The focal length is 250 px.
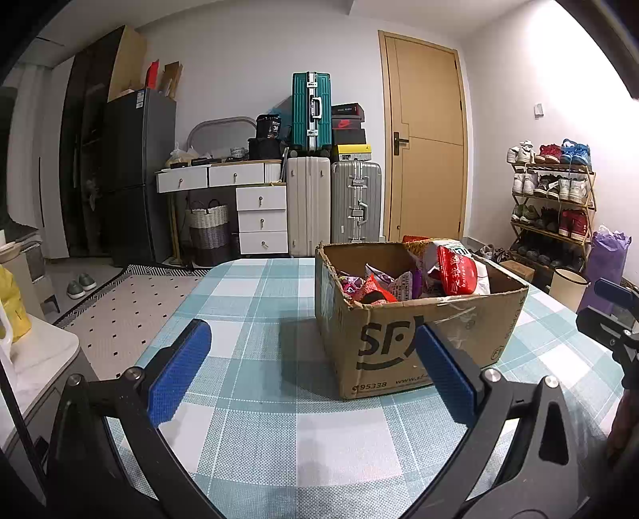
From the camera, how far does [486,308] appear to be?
19.6cm

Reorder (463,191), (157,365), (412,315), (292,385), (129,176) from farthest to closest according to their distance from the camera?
(463,191)
(129,176)
(292,385)
(412,315)
(157,365)

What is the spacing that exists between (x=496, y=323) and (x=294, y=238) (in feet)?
6.393

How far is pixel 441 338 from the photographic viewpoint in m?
0.085

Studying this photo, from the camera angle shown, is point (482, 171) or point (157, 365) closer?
point (157, 365)

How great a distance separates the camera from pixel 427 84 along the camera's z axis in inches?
86.48

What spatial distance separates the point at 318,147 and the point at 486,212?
2.063 m

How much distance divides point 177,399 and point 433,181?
3025mm

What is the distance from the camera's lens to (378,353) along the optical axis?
201 mm

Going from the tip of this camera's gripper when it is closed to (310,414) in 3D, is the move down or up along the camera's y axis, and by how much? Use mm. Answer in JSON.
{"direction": "down", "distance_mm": 131}

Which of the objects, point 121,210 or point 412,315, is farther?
point 121,210

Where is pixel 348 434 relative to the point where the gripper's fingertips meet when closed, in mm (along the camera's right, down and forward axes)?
(34, 138, 54)

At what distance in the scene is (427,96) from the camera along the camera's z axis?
88.43 inches

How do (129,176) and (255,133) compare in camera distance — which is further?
(255,133)

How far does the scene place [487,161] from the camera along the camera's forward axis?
2186 millimetres

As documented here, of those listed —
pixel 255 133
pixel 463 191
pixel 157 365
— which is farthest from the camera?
pixel 463 191

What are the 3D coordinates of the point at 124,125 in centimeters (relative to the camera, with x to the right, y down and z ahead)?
(-138.6, -93.0, 123.4)

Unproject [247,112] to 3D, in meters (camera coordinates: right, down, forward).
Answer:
(-0.586, -1.244, 1.894)

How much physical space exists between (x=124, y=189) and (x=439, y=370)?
2.055 metres

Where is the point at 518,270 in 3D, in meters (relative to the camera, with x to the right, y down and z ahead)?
(1.603, 0.148, 1.405)

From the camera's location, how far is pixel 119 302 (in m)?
1.333

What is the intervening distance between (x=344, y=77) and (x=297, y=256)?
1.919 meters

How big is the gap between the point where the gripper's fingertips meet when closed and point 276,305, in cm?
31.4

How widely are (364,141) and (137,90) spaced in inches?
80.24

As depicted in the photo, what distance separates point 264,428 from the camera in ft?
0.623

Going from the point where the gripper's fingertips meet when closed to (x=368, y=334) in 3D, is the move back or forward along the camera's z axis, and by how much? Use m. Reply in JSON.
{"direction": "forward", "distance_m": 0.062}

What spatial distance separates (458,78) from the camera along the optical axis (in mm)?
2152
